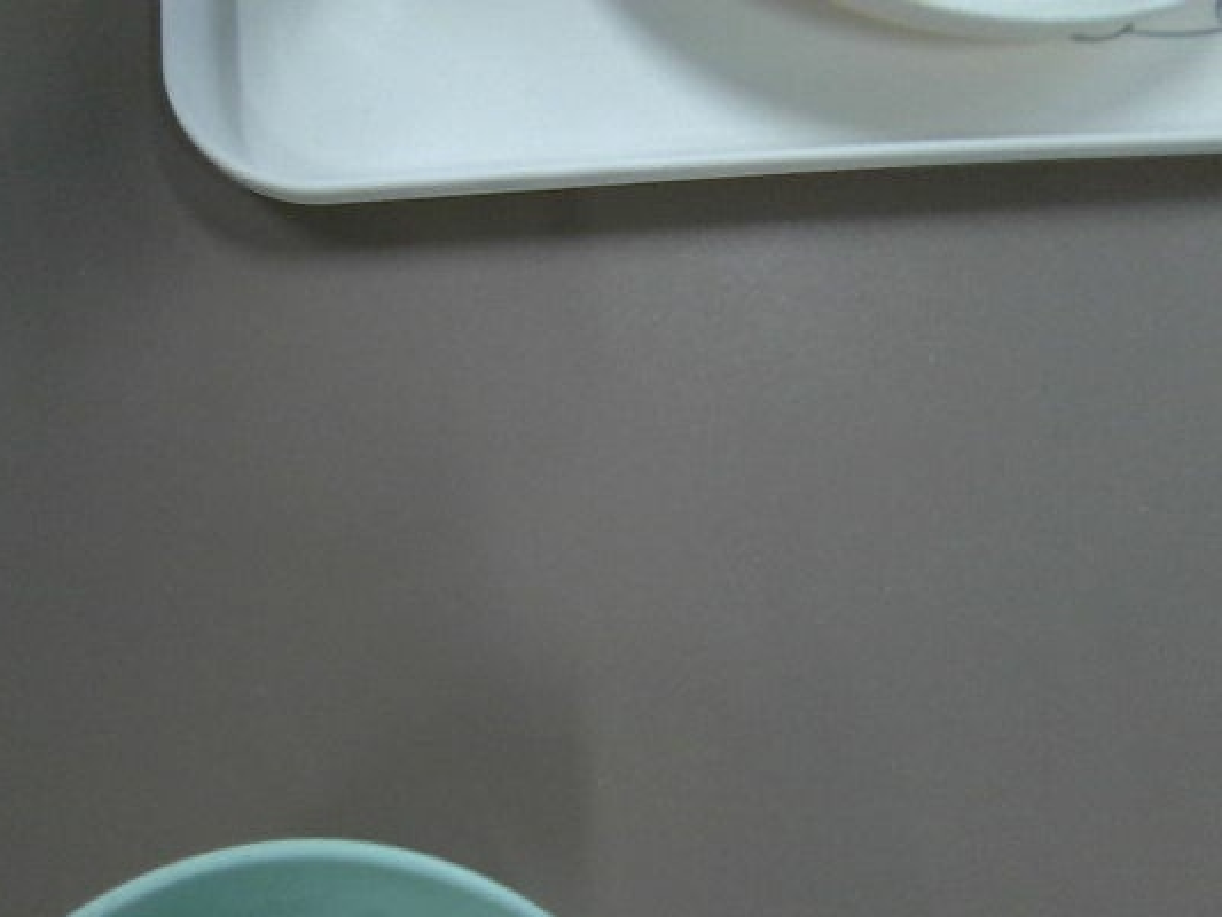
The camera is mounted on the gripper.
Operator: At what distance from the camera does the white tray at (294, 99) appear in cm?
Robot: 25.0
